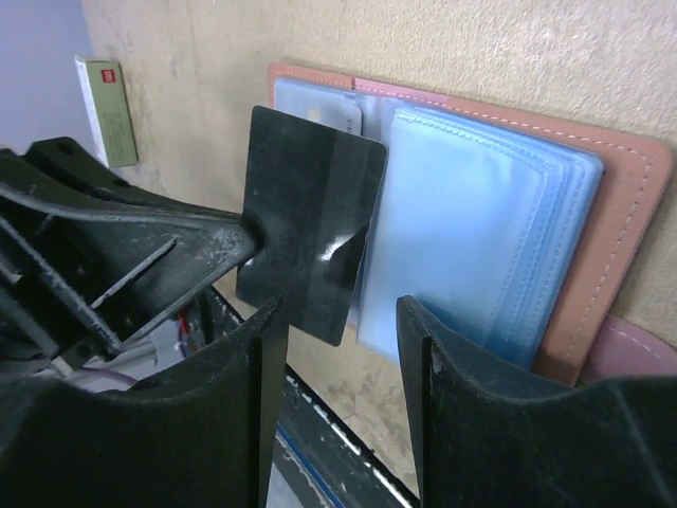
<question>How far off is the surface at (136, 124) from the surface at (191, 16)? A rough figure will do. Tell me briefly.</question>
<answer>Looks like 234 mm.</answer>
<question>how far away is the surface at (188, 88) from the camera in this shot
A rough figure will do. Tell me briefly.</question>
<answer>291 mm, roughly.</answer>
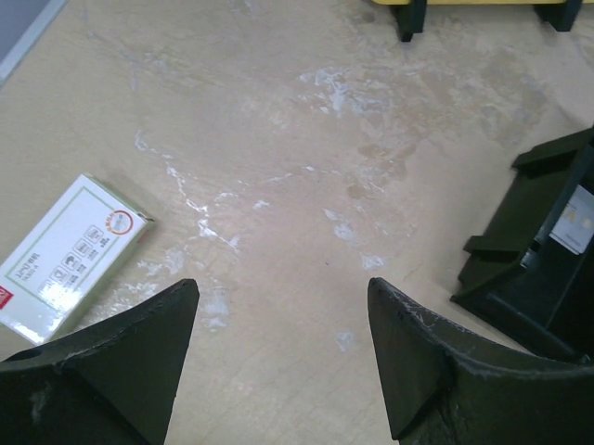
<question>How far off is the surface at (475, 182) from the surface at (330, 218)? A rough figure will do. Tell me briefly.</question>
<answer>Looks like 139 mm.</answer>
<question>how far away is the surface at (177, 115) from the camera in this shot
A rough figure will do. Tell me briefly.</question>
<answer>293 mm, roughly.</answer>
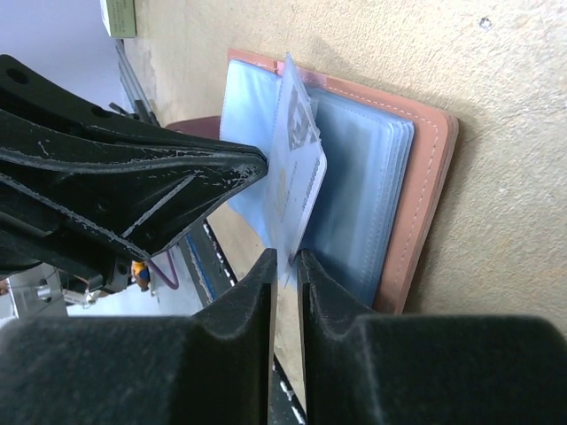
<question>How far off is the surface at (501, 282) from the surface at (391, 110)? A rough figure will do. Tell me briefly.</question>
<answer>Looks like 57 mm.</answer>
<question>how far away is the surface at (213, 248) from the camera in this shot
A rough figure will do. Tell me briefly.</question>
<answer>326 mm, roughly.</answer>
